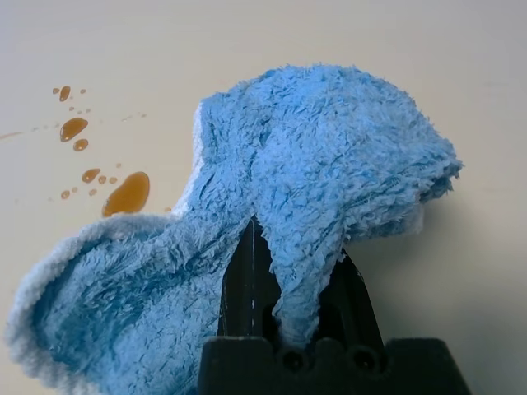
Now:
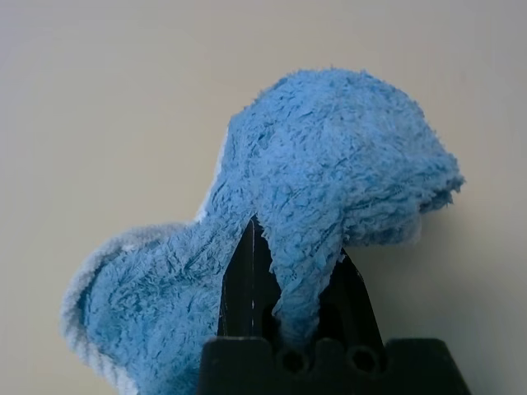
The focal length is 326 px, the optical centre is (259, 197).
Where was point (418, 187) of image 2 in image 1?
moved
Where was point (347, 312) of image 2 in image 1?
on the gripper
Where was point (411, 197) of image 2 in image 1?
moved
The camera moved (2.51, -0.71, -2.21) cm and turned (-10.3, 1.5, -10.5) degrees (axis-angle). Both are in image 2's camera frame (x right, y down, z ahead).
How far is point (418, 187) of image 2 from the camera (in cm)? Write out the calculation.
Same point in image 1: it moved, so can't triangulate
Estimated depth ≈ 8.7 cm
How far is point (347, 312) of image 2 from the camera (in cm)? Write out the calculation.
Same point in image 1: it moves with the camera, so can't triangulate
Estimated depth ≈ 7.9 cm
